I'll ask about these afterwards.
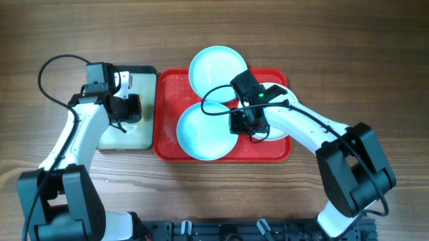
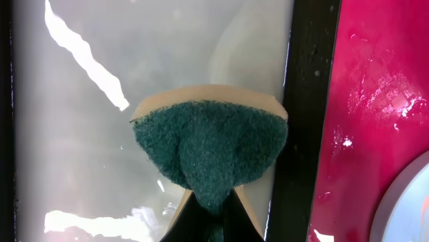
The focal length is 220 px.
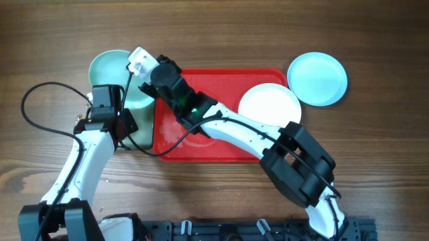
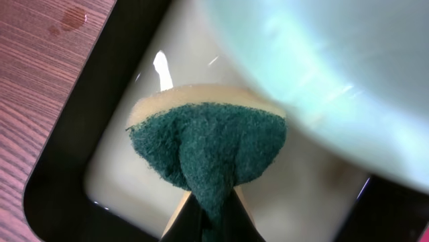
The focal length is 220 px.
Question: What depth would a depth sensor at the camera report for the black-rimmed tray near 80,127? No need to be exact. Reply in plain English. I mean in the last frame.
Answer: The black-rimmed tray near 80,127 is at a depth of 5 inches.

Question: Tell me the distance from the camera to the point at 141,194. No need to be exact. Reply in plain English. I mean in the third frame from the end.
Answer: The range from the camera to the point at 141,194 is 6 inches.

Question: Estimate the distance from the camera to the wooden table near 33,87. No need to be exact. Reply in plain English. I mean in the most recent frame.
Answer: The wooden table near 33,87 has a depth from the camera of 6 inches.

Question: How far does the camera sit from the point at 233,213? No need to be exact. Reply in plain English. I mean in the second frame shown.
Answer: The camera depth at the point at 233,213 is 3 inches.

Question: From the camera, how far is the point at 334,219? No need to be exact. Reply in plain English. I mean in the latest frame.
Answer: The distance from the camera to the point at 334,219 comes out to 6 inches.

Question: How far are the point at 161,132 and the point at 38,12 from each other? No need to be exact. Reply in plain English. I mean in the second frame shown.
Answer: The straight-line distance between the point at 161,132 and the point at 38,12 is 5 inches.

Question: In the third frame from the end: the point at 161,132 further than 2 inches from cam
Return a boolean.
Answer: true

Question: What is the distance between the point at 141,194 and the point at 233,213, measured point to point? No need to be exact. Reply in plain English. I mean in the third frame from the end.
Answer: The point at 141,194 and the point at 233,213 sit about 4 inches from each other.

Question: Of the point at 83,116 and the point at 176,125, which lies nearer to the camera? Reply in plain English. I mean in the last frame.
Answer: Checking the point at 83,116 against the point at 176,125, the one with less depth is the point at 176,125.

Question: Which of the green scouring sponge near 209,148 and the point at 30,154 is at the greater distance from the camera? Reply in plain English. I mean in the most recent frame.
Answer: Measured from the camera, the farther of the green scouring sponge near 209,148 and the point at 30,154 is the point at 30,154.

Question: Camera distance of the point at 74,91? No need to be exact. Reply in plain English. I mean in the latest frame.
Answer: The camera depth at the point at 74,91 is 4 inches.

